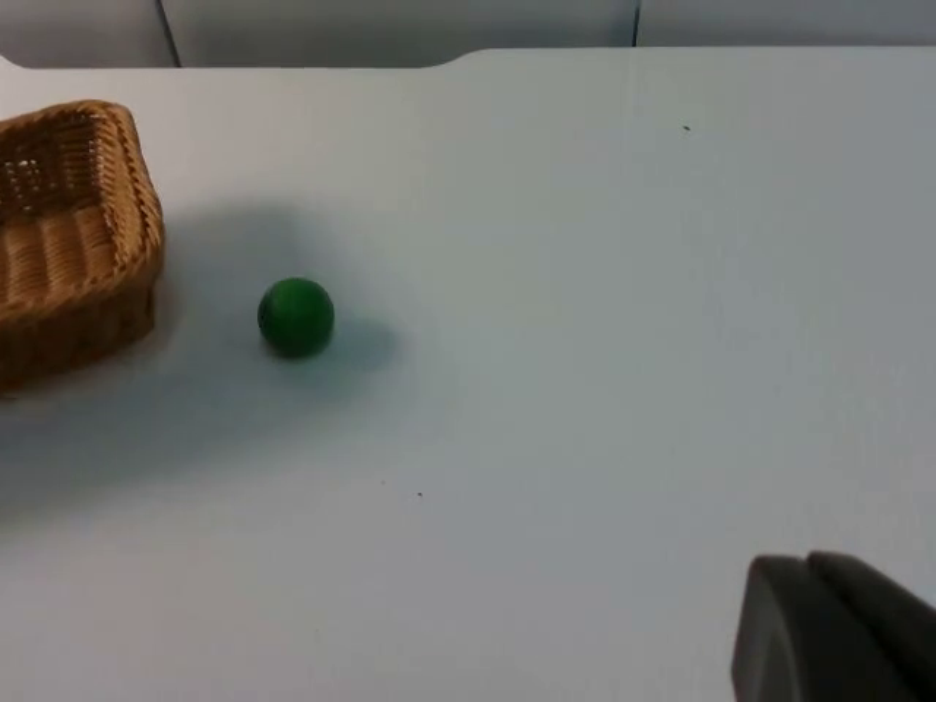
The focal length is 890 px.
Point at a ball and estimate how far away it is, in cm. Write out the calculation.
Pixel: (296, 318)
Endpoints: (296, 278), (296, 359)
Span in the image = 359 - 278 = 81 px
Physical span: about 4.7 cm
Distance from the camera = focal length * physical span / span in the image = 890 * 4.7 / 81 = 51.6 cm
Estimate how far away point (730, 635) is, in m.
0.407
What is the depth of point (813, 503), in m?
0.451
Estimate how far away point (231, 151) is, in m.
0.672
